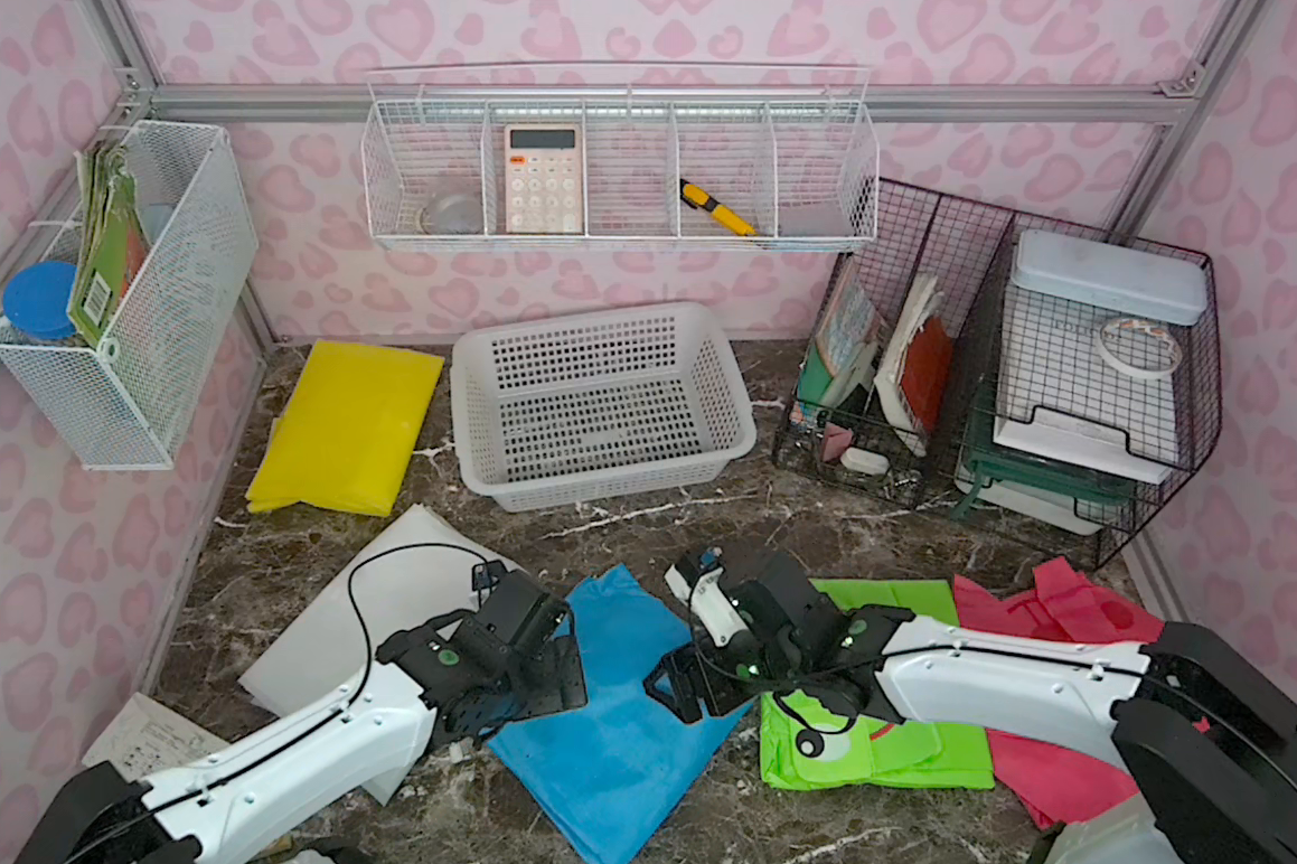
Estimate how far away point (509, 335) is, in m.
1.107
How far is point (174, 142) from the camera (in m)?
1.006
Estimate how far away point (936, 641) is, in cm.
59.8
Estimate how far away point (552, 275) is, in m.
1.192
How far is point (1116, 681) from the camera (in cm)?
48.5
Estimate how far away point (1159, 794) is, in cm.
45.1
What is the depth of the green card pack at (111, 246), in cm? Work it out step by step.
True span ≈ 17.8 cm
Endpoints: (104, 348), (118, 144)
Apparent span = sqrt((118 - 104)^2 + (348 - 144)^2) = 204 px
Focal length ≈ 840 px
Depth = focal length * true span / apparent span = 840 * 17.8 / 204 = 73.3 cm
